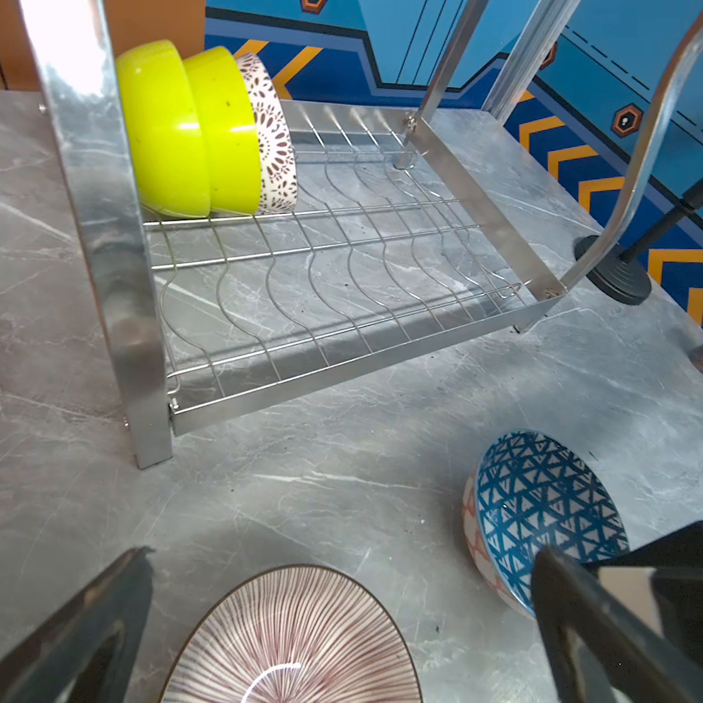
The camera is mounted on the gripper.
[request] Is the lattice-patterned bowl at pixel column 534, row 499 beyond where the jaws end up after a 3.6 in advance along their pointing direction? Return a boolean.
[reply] true
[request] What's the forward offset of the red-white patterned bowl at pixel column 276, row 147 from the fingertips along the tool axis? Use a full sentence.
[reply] The forward offset of the red-white patterned bowl at pixel column 276, row 147 from the gripper's fingertips along the gripper's axis is 10.0 in.
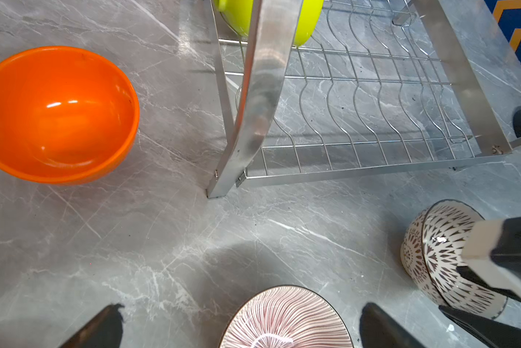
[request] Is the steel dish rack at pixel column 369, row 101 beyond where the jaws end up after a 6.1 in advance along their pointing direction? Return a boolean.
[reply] true
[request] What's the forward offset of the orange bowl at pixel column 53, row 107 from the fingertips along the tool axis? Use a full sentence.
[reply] The forward offset of the orange bowl at pixel column 53, row 107 from the gripper's fingertips along the gripper's axis is 6.1 in.
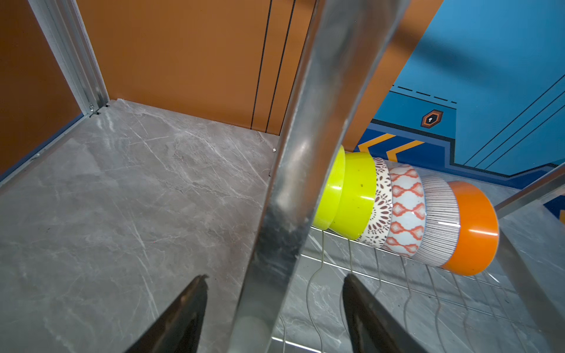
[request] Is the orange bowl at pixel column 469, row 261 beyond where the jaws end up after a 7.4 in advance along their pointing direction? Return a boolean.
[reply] false
